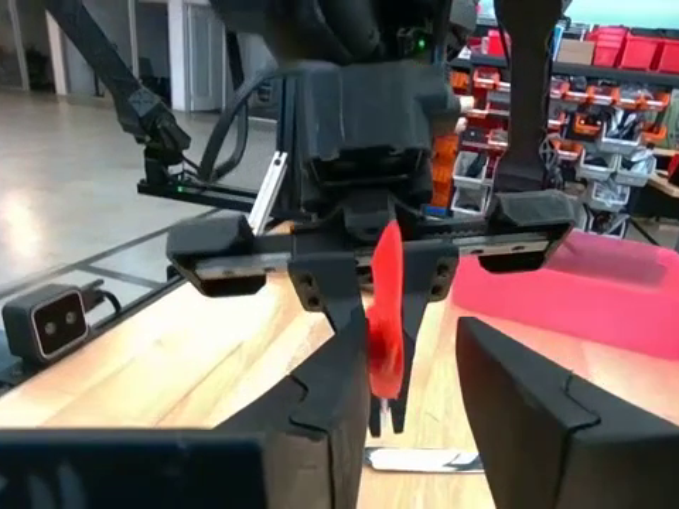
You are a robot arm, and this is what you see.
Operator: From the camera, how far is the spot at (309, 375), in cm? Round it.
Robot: 7 centimetres
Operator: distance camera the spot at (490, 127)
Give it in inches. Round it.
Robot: 84 inches
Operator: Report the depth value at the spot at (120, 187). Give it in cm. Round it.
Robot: 355 centimetres
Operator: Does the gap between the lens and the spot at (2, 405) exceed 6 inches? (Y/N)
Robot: Y
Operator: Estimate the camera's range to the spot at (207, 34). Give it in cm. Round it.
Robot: 483 centimetres
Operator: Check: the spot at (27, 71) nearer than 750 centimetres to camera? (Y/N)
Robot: Y
